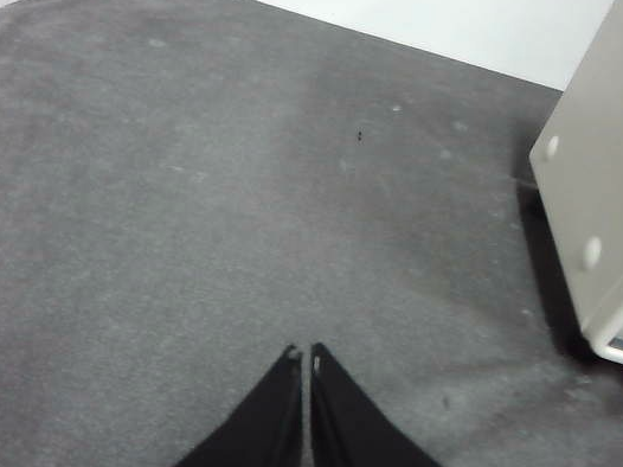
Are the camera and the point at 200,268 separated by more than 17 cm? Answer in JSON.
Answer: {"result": true}
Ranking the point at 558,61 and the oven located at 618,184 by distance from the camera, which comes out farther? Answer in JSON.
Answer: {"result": "point at 558,61"}
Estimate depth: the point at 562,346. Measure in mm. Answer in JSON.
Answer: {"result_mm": 311}
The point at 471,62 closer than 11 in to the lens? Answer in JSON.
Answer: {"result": false}
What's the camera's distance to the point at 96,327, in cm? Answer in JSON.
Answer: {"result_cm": 24.8}
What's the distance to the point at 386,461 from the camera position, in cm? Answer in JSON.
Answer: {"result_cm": 7.4}
